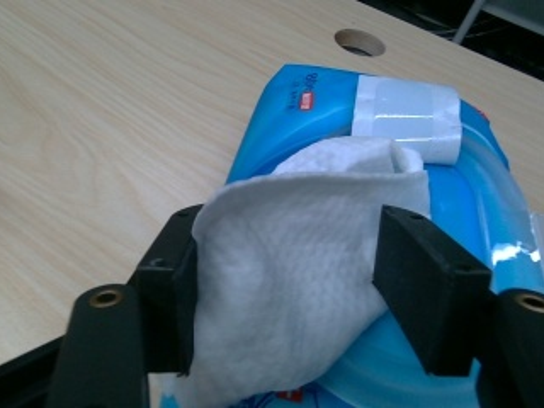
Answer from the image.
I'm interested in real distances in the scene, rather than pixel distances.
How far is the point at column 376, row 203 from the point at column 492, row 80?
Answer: 32.2 cm.
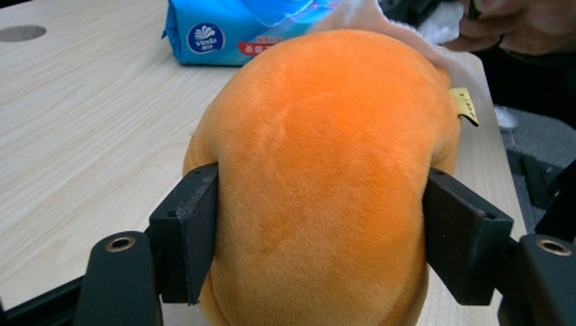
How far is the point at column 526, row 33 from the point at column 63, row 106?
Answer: 35.9 cm.
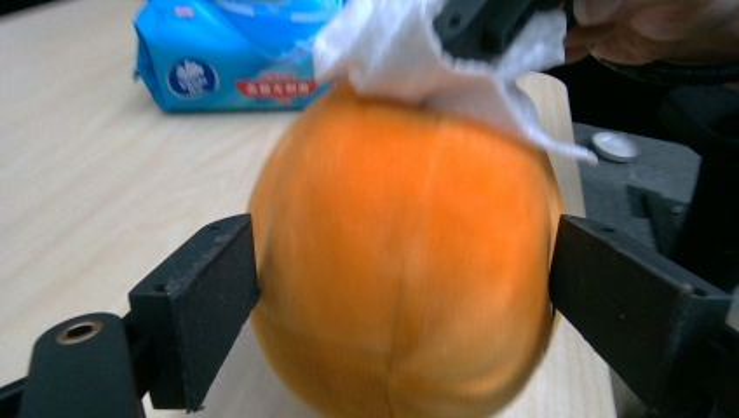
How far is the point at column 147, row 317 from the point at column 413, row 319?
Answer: 5.2 cm.
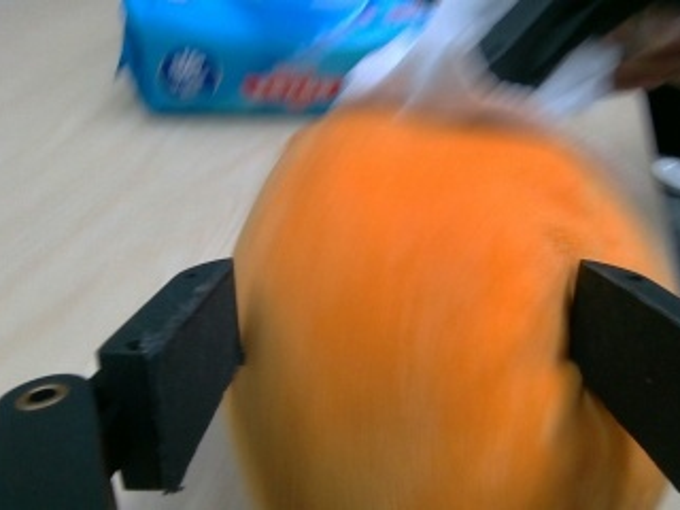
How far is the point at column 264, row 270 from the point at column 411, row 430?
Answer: 3.9 cm.
